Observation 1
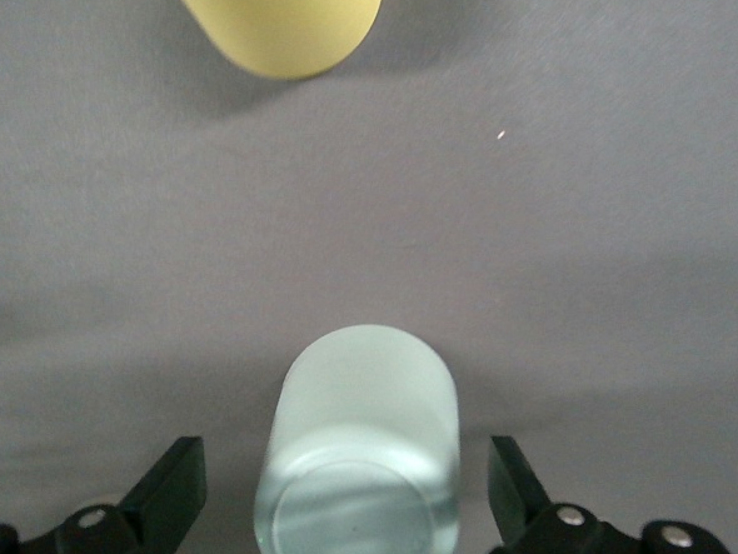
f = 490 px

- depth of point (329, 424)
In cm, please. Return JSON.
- {"value_cm": 13.8}
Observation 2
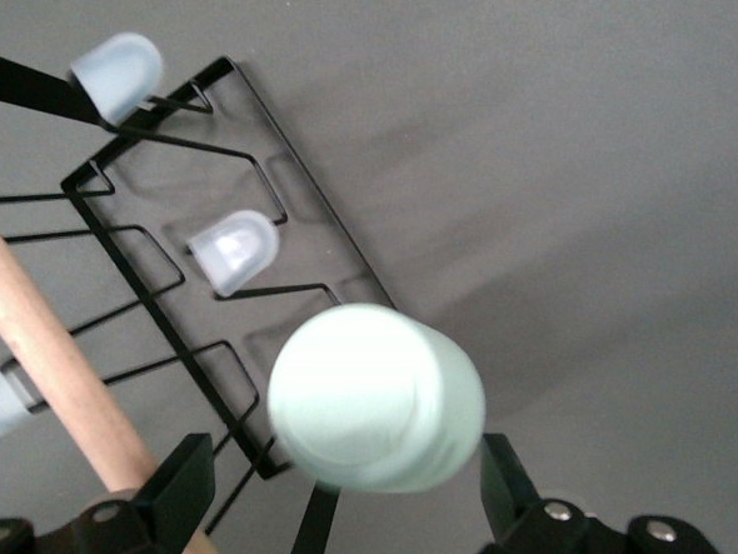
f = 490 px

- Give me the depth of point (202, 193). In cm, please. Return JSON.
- {"value_cm": 29.7}
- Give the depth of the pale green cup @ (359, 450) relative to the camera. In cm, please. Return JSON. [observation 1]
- {"value_cm": 12.7}
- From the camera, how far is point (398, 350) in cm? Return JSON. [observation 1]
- {"value_cm": 19.1}
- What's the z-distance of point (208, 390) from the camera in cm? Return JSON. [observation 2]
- {"value_cm": 31.4}
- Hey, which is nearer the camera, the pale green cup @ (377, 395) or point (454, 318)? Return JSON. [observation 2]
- {"value": "pale green cup @ (377, 395)"}
